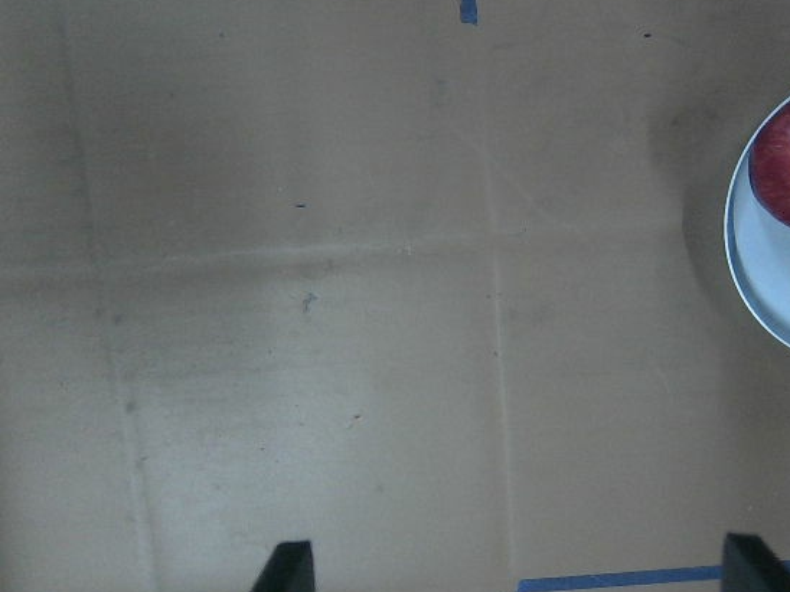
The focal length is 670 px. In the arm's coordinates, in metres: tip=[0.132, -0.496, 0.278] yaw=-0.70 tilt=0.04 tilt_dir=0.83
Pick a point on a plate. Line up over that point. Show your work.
Plate: pixel (767, 254)
Where the gripper would land: (483, 368)
Offset right in the picture ≈ 0.179 m
Offset up in the picture ≈ 0.071 m
Picture right, in the arm's axes = (cos(yaw), sin(yaw)) = (cos(-0.70), sin(-0.70)) = (0.765, -0.644)
Picture up, in the arm's axes = (-sin(yaw), cos(yaw)) = (0.644, 0.765)
Move = offset right × picture right + offset up × picture up = 0.179 × (0.765, -0.644) + 0.071 × (0.644, 0.765) = (0.183, -0.061) m
New position = tip + move = (0.132, -0.496) + (0.183, -0.061) = (0.315, -0.557) m
Distance to move = √(0.183² + (-0.061)²) = 0.193 m
Lined up before the move (within 0.02 m)? 0.193 ≥ 0.02, so no
